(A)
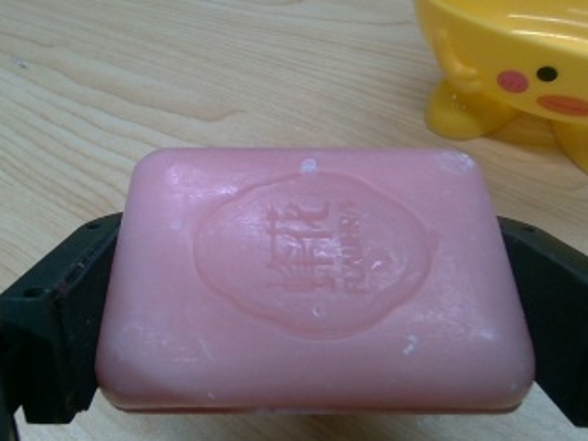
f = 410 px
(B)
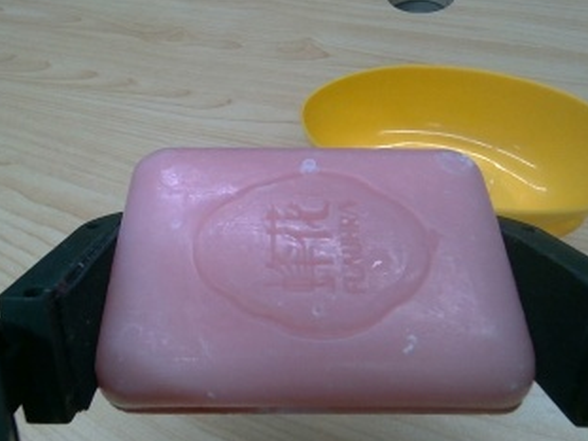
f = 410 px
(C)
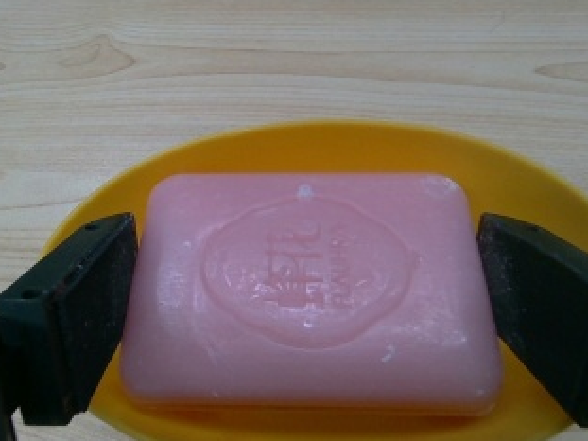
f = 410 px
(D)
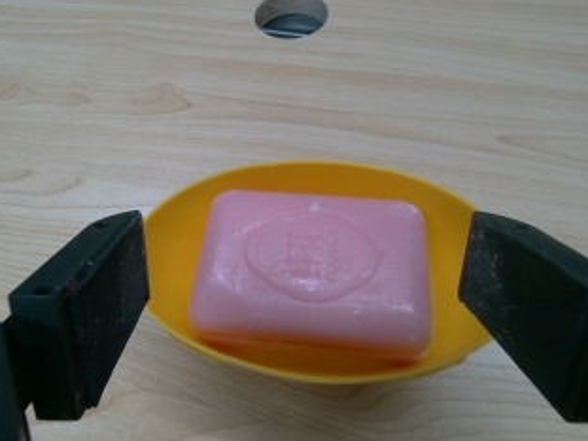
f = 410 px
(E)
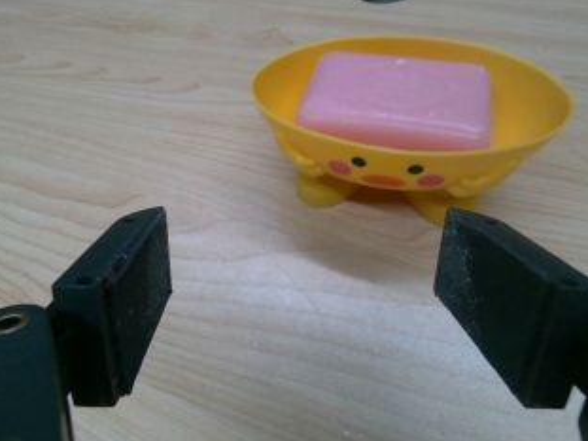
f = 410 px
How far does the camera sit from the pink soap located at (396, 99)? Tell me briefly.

Roughly 16.9 cm from the viewpoint.

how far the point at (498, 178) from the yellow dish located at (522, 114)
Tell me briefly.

Estimated: 4.0 cm.

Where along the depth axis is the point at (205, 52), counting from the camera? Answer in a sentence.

It's about 30.1 cm away.

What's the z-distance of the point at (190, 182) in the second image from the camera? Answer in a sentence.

I'd estimate 7.9 cm.

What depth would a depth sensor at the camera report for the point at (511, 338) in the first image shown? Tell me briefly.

Close to 6.8 cm.

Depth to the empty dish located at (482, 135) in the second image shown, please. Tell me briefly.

Somewhere near 20.2 cm.

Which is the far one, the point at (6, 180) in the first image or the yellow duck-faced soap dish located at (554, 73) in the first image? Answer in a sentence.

The point at (6, 180) in the first image is further away.

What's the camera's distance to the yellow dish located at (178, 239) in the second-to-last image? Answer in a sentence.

That's 15.1 cm.

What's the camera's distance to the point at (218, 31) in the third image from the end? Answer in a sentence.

Its depth is about 19.0 cm.

